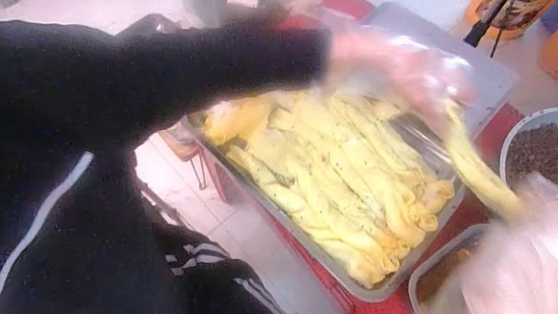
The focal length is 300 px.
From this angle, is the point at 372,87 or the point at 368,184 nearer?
the point at 372,87

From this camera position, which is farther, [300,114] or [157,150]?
[157,150]

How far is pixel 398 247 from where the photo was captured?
377mm

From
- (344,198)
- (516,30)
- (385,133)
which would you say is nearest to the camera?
(344,198)

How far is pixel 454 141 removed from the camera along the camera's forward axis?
0.35 m

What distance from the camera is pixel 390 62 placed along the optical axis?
31.3 cm

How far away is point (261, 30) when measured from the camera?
33.3 cm

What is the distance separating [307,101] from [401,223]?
9.22 inches

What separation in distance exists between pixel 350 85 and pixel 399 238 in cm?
20.2

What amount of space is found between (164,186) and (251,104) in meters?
0.57

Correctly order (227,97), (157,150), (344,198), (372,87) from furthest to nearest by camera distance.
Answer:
(157,150) > (344,198) > (227,97) > (372,87)

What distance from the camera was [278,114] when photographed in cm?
48.4

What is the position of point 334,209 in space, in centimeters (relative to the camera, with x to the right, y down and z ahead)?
(7.6, 7.1, 40.9)

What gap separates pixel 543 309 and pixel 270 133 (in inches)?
14.12

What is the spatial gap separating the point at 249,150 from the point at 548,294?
13.85 inches

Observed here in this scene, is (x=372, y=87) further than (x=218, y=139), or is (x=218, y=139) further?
(x=218, y=139)

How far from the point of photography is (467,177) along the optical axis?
0.33 m

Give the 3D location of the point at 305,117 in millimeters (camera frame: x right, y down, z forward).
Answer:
(42, -62, 477)

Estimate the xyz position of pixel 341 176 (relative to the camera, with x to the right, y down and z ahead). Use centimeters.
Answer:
(9.1, 2.8, 43.6)

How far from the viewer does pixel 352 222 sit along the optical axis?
39.2cm

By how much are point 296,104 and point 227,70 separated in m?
0.17

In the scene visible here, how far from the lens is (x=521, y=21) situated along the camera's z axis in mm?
1137

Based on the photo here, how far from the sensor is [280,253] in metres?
0.87
